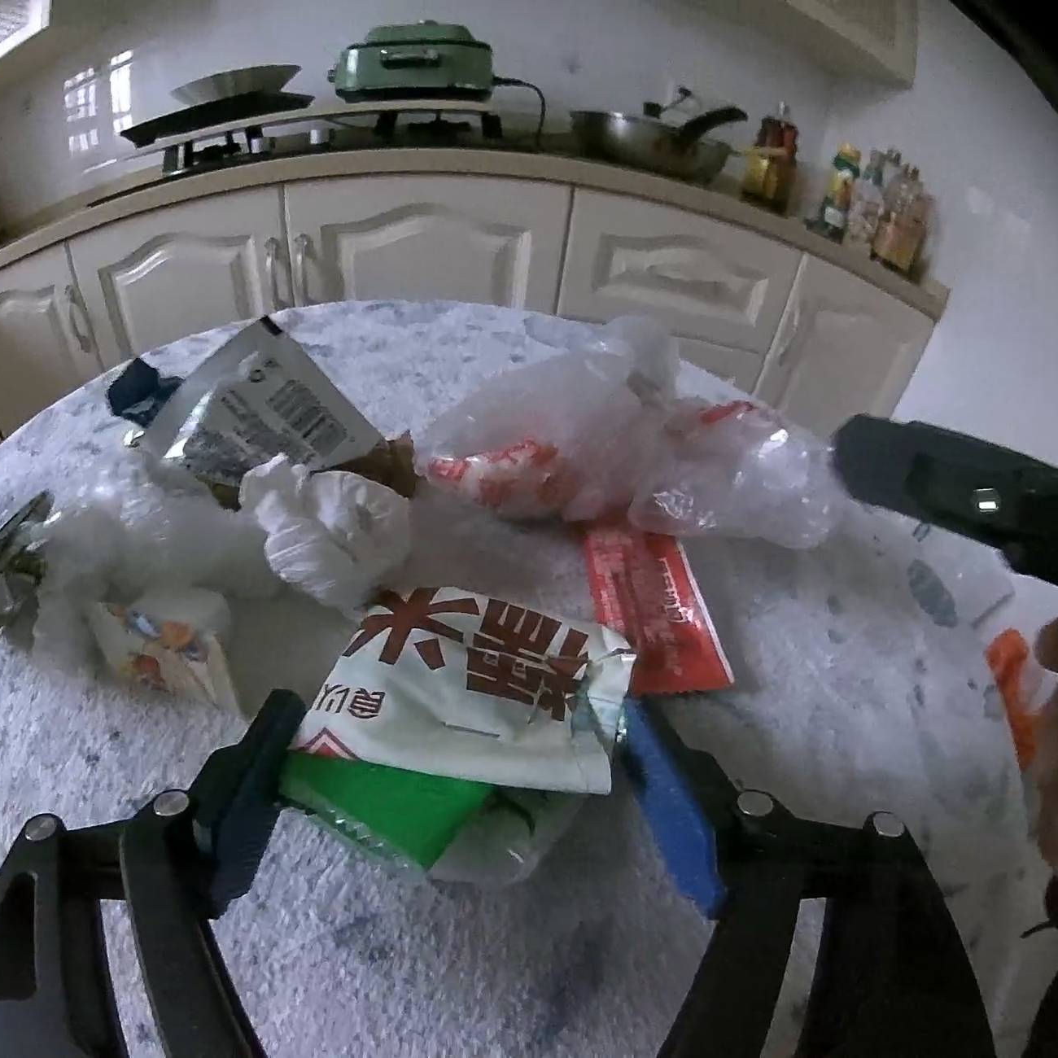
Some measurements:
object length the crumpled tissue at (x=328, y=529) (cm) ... 5
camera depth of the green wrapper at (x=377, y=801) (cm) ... 9
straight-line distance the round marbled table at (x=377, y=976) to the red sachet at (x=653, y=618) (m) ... 0.13
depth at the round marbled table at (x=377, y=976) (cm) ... 10
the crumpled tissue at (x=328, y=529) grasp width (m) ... 0.04
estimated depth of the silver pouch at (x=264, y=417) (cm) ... 15
